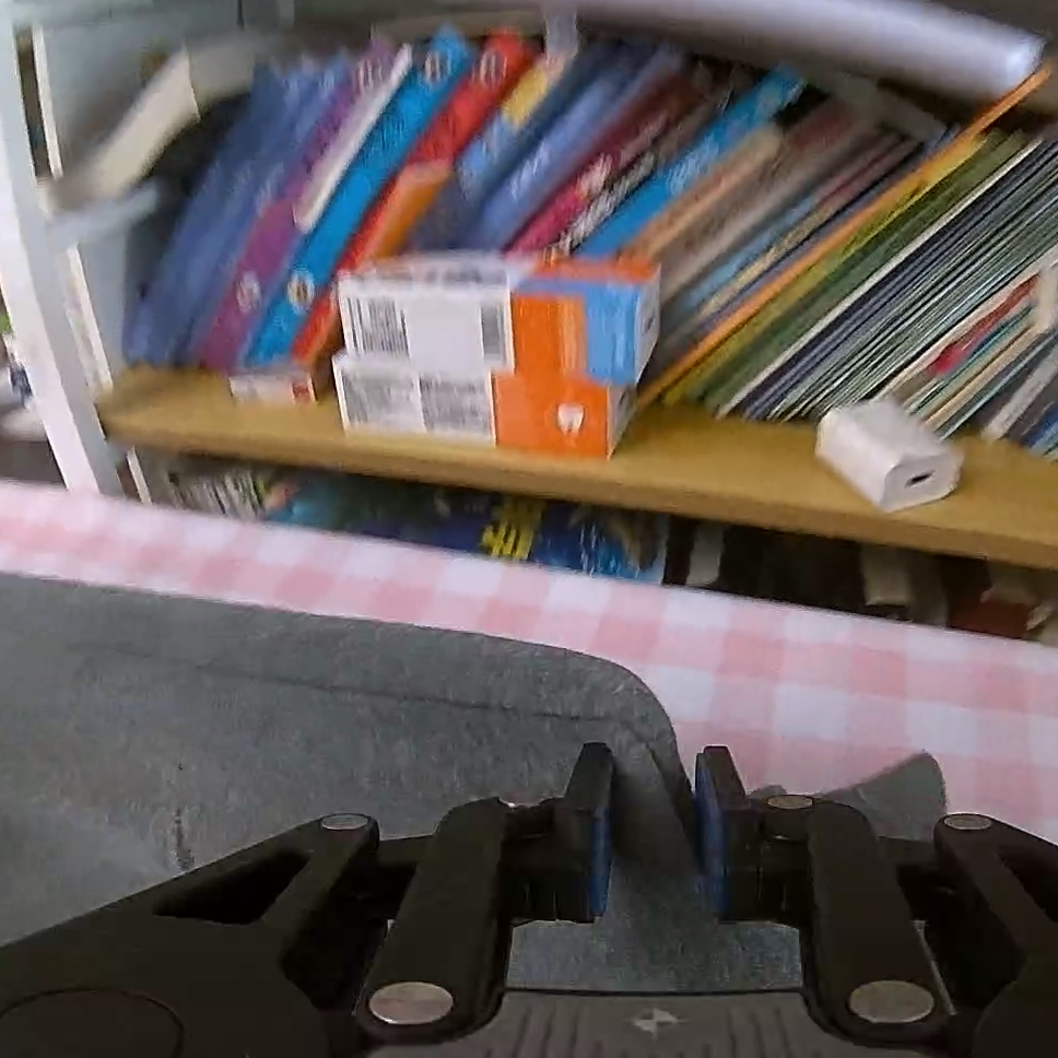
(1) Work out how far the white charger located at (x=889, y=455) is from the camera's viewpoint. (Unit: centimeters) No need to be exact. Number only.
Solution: 32
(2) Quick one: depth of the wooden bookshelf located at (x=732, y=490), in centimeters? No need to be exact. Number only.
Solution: 35
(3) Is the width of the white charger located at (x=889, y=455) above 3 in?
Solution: no
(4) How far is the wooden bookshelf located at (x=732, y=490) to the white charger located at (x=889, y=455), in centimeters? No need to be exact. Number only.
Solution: 7
